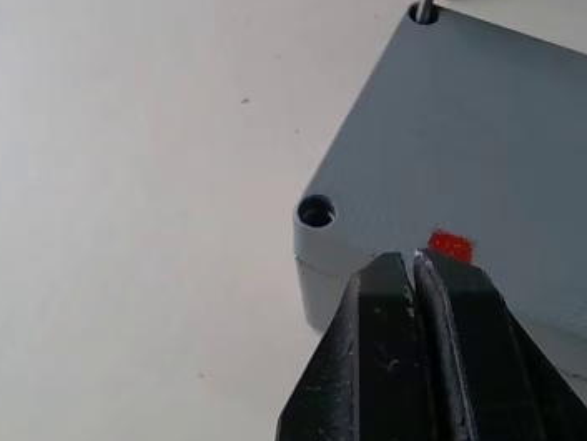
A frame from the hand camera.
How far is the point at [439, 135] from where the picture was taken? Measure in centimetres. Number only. 14.1
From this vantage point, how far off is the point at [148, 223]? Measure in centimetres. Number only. 19.9
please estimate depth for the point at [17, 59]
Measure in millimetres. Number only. 234
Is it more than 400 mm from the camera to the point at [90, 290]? No
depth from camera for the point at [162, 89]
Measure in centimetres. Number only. 22.5
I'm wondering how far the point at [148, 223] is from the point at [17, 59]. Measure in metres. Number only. 0.085
